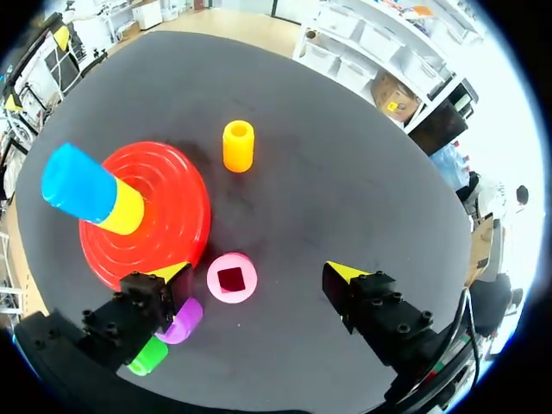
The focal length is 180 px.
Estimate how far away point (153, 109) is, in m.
0.207
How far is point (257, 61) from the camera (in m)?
0.263
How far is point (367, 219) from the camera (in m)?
0.199
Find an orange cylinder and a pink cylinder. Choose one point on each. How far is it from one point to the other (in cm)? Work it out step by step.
Orange cylinder: at (238, 135), depth ≈ 15.9 cm
Pink cylinder: at (233, 273), depth ≈ 11.6 cm
Offset across the image ≈ 10.9 cm
Depth offset = 15.9 − 11.6 = 4.3 cm
Total distance = √(offset across the image² + depth offset²) = √(10.9² + 4.3²) = 11.7 cm
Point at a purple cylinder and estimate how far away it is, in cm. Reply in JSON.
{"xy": [188, 316], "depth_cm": 11.4}
